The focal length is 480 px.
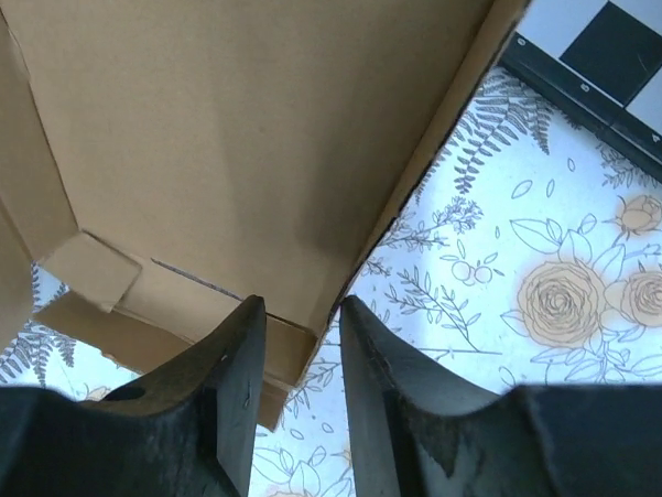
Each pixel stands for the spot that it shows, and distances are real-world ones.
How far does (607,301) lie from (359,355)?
180 mm

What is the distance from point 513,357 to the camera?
23.2 cm

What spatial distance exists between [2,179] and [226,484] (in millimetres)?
149

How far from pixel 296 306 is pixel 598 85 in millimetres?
168

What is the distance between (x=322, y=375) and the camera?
0.777ft

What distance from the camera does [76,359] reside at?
0.806ft

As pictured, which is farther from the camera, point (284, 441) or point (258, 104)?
point (284, 441)

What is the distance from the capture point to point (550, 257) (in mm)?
235

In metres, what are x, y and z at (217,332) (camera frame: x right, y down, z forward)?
(-0.026, 0.019, 0.108)

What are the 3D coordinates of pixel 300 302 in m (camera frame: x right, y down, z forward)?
(-0.013, 0.023, 0.199)

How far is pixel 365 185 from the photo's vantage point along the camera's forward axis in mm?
134

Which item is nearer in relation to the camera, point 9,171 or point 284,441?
point 9,171

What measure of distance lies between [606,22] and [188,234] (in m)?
0.21

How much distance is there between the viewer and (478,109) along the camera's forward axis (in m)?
0.24

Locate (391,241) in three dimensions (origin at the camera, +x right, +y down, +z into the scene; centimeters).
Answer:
(3.0, -0.3, 24.0)

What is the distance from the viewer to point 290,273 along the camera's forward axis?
185 mm

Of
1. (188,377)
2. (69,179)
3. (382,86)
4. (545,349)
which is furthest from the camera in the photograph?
(545,349)

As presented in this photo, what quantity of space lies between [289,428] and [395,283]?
0.09 m

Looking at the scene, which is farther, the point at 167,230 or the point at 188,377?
the point at 167,230

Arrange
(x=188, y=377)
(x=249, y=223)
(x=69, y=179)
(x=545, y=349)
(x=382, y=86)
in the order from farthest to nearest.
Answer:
1. (x=545, y=349)
2. (x=69, y=179)
3. (x=249, y=223)
4. (x=382, y=86)
5. (x=188, y=377)

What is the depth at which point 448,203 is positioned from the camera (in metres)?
0.24

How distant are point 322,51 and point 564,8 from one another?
176 millimetres

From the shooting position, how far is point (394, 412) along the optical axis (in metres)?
0.06
